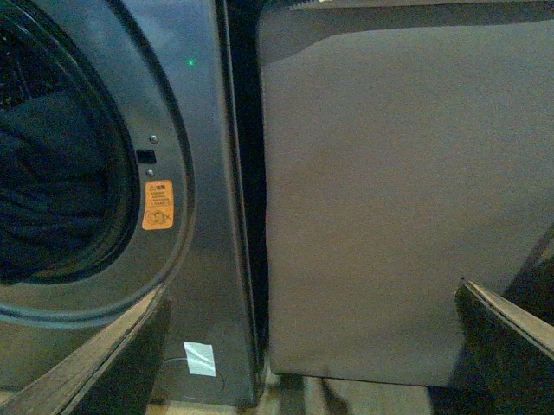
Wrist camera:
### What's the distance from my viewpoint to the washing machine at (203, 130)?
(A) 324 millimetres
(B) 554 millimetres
(A)

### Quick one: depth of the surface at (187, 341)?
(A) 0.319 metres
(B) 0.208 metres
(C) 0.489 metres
(C)

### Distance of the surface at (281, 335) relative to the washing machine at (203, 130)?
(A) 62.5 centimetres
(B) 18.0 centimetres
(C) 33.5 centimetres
(C)

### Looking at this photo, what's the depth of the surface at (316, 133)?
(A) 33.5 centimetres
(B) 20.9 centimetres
(A)

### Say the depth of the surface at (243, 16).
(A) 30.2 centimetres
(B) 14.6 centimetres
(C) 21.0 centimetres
(A)

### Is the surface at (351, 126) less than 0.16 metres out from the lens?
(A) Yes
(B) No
(B)

